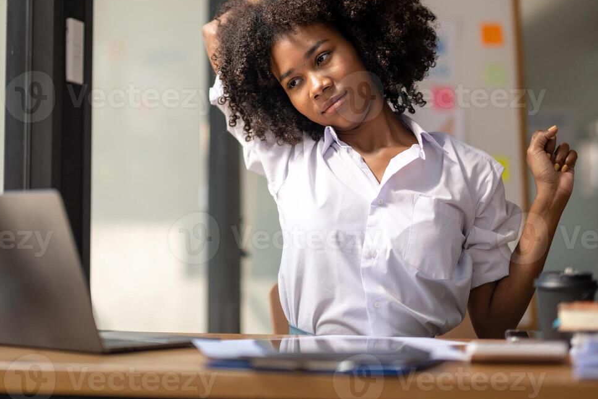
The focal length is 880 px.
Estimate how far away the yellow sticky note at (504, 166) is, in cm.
377.5
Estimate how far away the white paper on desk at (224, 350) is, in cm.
103.4
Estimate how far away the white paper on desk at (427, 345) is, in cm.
111.7
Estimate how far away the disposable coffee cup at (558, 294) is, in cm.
127.7
